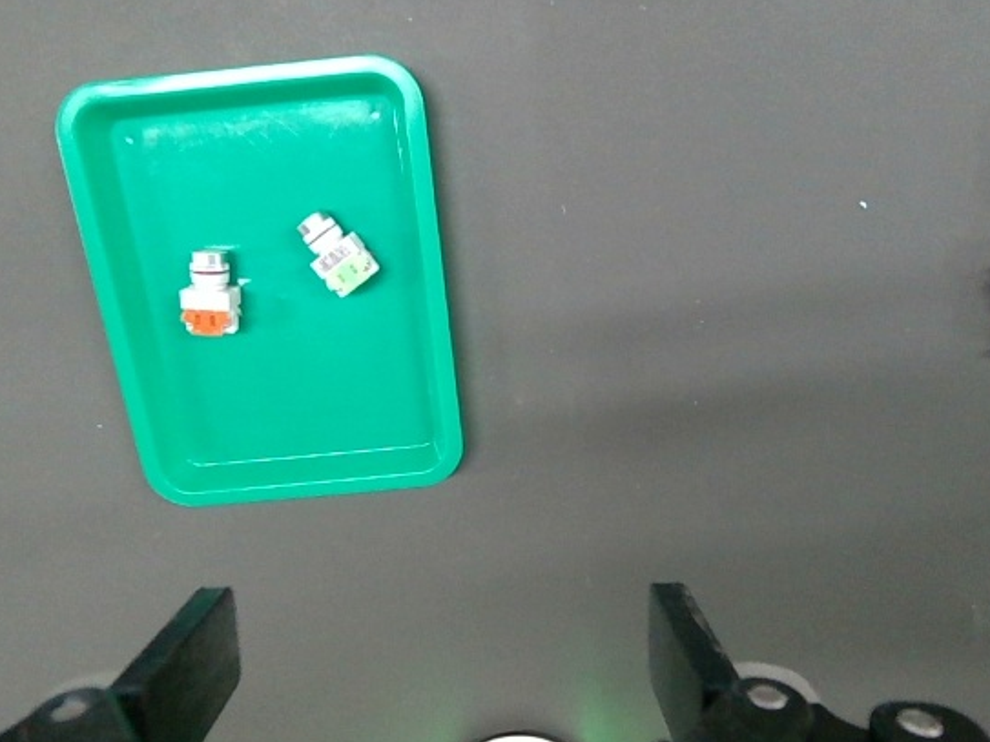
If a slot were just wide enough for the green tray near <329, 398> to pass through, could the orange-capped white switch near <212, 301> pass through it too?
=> yes
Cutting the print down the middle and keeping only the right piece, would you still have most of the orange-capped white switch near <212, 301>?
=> no
